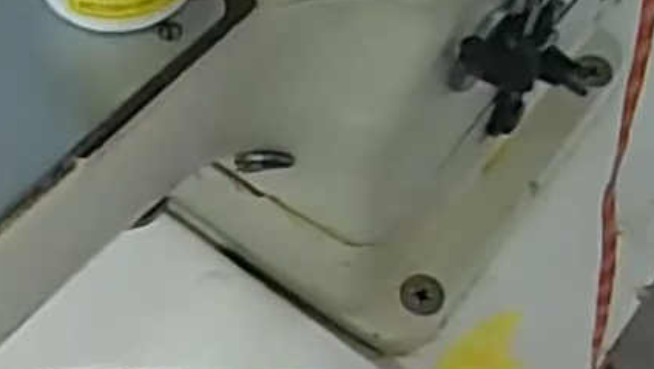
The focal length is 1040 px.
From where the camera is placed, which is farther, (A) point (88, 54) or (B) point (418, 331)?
(B) point (418, 331)

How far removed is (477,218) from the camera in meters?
0.379

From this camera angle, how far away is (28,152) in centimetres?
21.6

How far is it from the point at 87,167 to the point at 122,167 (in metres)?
0.012

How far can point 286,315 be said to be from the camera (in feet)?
1.118

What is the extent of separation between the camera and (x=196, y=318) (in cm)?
33.9

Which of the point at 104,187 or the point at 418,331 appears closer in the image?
the point at 104,187

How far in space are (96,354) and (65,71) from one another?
134 mm

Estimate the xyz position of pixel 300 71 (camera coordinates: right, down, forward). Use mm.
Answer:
(-7, -28, 257)

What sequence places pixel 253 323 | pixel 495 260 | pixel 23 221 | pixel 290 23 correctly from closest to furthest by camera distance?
1. pixel 23 221
2. pixel 290 23
3. pixel 253 323
4. pixel 495 260

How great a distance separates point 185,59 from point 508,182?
184mm

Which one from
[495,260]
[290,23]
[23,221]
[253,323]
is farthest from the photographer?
[495,260]

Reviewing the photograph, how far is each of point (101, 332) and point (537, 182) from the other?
16.5 centimetres

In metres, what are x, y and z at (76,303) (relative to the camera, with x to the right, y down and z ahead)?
(-0.081, 0.038, 0.335)

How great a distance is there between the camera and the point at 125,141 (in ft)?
0.738

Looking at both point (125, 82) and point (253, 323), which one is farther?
point (253, 323)

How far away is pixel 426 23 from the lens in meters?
0.245

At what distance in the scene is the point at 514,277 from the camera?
37.1 cm

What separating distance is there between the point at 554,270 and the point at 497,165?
0.148 ft

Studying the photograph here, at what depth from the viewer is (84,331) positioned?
0.334m

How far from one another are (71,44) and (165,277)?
127 mm

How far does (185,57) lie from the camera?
0.756ft

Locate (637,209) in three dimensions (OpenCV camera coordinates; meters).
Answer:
(0.119, 0.009, 0.396)
